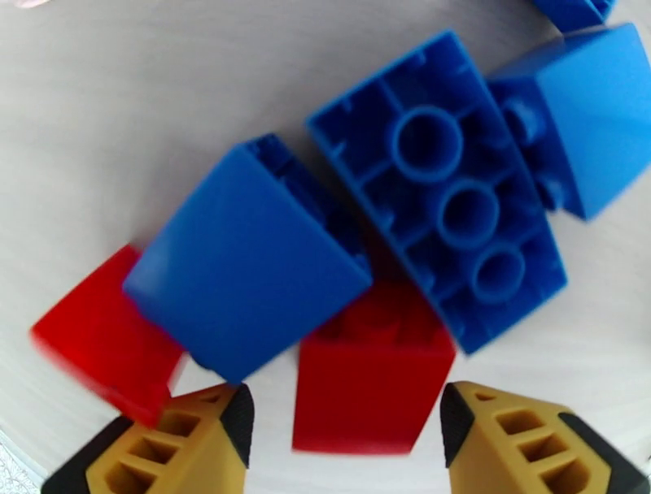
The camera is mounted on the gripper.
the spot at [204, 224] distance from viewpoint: 5.2 centimetres
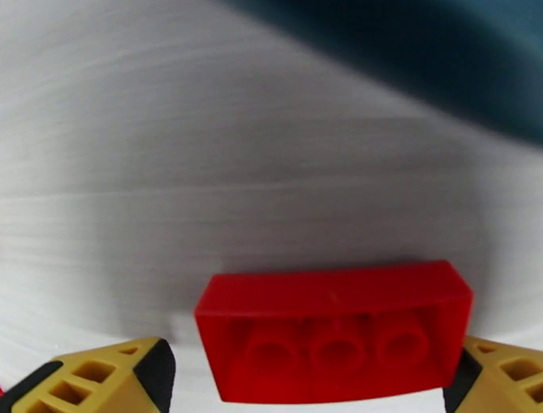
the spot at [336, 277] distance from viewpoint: 8.2 centimetres
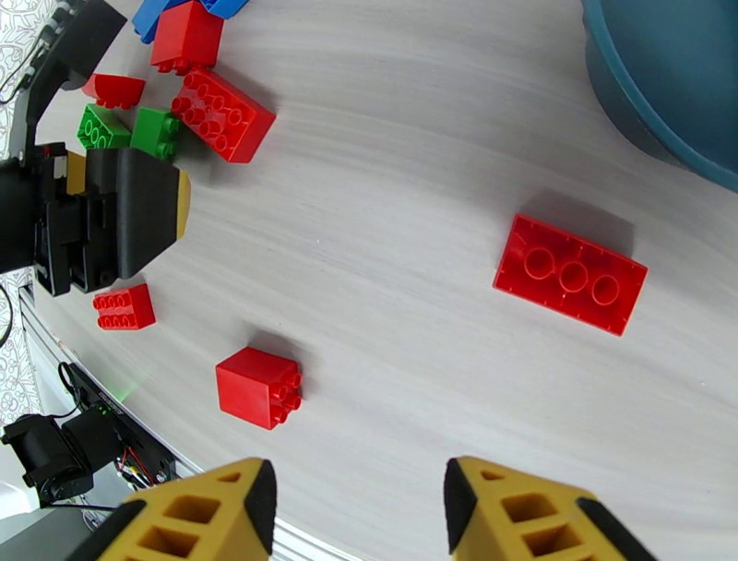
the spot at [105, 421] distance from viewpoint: 31.6 centimetres
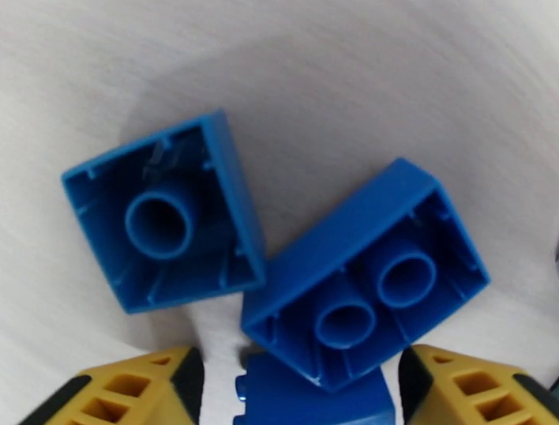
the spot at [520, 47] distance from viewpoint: 6.2 centimetres
